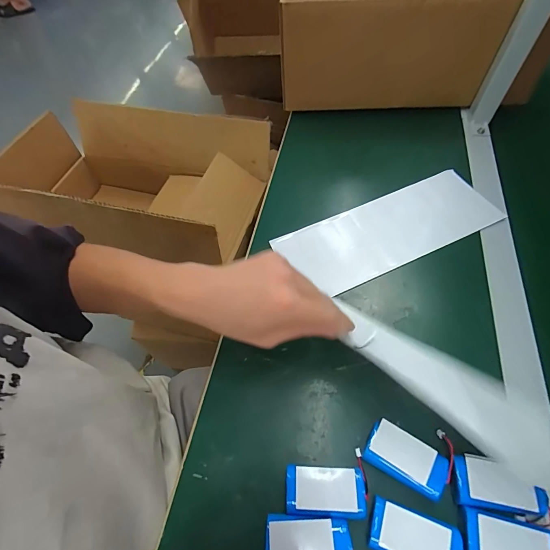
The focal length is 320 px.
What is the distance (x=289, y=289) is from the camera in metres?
0.266

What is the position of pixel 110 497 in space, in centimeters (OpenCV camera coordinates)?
(-15.7, 21.3, 30.9)

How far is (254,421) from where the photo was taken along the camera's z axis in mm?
328

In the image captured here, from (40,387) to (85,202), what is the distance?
29.7 cm

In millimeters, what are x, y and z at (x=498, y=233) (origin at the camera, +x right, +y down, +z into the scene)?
(289, -54, 418)

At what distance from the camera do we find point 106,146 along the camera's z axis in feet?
2.151

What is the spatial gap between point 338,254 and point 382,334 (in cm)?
12.0

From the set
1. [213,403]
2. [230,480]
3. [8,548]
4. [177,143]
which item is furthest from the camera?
[177,143]

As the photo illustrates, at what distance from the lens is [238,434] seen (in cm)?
32.1

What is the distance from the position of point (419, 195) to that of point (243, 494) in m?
0.423

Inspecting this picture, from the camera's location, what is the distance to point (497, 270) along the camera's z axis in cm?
39.7

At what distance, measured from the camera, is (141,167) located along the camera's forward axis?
669 millimetres

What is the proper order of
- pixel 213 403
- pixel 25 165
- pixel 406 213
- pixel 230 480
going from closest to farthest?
pixel 230 480 → pixel 213 403 → pixel 406 213 → pixel 25 165

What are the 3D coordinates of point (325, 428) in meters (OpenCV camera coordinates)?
(0.049, 0.150, 0.317)

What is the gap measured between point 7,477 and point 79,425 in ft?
0.244

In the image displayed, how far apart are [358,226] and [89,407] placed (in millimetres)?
367

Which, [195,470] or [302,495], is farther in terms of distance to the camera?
[195,470]

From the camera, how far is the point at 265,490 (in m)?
0.289

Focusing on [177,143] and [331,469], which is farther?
[177,143]

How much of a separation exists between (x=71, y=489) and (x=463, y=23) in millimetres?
715

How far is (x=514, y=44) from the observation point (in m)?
0.451

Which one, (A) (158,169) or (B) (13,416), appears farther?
(A) (158,169)

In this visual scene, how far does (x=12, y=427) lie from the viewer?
0.740ft
